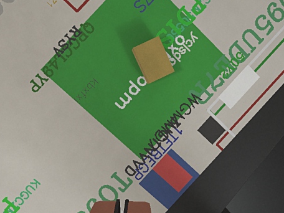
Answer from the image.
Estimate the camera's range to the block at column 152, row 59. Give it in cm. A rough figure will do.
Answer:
27 centimetres
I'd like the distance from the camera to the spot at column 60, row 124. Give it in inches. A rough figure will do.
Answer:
11 inches
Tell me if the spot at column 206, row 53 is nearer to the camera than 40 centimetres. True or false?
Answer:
true
